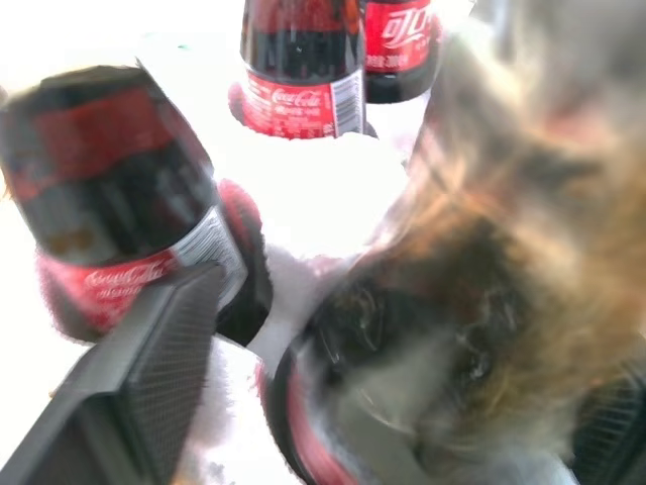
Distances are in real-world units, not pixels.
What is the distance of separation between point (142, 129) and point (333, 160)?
0.228 feet

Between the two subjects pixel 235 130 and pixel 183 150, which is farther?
pixel 235 130

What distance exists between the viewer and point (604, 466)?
0.07 m

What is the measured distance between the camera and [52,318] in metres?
0.10

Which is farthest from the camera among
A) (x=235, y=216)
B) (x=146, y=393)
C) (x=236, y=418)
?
(x=235, y=216)

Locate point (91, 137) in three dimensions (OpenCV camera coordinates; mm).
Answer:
(-47, -22, 81)

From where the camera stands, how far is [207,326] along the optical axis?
0.287ft

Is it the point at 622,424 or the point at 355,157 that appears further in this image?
the point at 355,157

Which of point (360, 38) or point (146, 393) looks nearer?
point (146, 393)

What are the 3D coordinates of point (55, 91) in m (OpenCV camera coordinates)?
(-0.052, -0.030, 0.076)

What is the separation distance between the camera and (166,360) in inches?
2.64

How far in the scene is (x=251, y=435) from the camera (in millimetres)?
82

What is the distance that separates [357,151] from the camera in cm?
14.3

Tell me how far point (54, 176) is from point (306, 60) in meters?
0.09

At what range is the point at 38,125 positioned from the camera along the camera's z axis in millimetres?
77

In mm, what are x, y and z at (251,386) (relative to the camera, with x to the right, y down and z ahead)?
(-16, 32, 89)

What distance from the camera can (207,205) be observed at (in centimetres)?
10.4

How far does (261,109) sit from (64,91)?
3.05 inches

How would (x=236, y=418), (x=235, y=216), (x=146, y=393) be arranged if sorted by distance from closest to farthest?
(x=146, y=393)
(x=236, y=418)
(x=235, y=216)

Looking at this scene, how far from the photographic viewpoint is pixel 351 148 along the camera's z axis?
0.473 feet

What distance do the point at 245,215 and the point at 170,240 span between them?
1.27 inches

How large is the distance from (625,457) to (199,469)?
0.248 ft

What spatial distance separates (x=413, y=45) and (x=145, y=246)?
0.17 m
